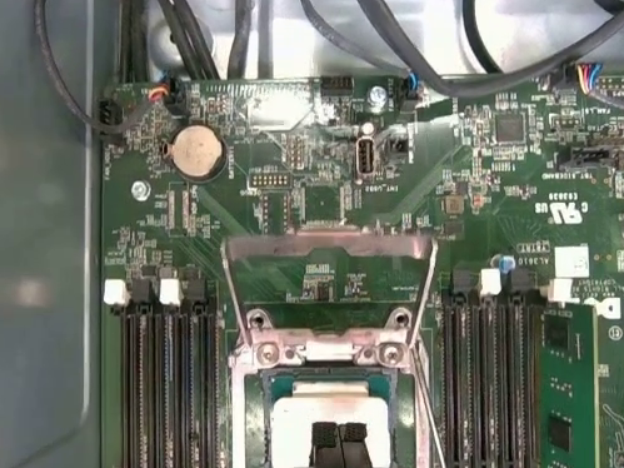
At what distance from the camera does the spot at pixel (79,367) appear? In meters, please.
I'd say 0.182 m.
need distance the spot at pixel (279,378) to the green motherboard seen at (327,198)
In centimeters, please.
I'd say 7.1 cm.
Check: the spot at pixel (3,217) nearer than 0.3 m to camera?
Yes
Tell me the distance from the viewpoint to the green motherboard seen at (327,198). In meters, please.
Depth: 0.196 m.
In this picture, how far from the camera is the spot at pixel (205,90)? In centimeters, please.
Its depth is about 20.1 cm.
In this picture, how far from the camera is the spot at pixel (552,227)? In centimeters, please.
I'd say 19.2 cm.
